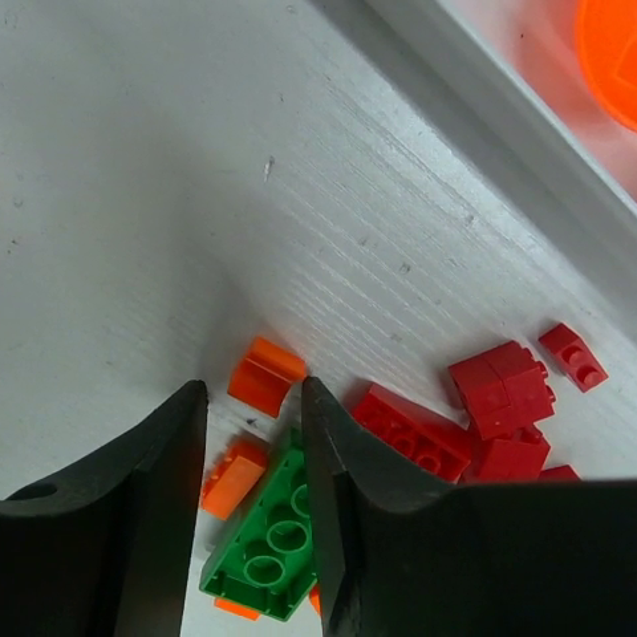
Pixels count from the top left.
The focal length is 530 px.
(1) Estimate how far from the lens the green brick at pixel (x=262, y=569) is.
Solution: The picture puts the green brick at pixel (x=262, y=569) at a depth of 16.9 centimetres.
(2) Estimate how far from the lens the orange lego at pixel (x=267, y=372) is.
Solution: The picture puts the orange lego at pixel (x=267, y=372) at a depth of 14.6 centimetres.
(3) What would you say the width of the orange lego at pixel (x=267, y=372) is?
Solution: The real-world width of the orange lego at pixel (x=267, y=372) is close to 1.5 centimetres.
(4) What's the length of the vector from the orange lego at pixel (x=267, y=372) to the green brick at pixel (x=262, y=569)?
Solution: Taking depth into account, the orange lego at pixel (x=267, y=372) and the green brick at pixel (x=262, y=569) are 7.0 centimetres apart.
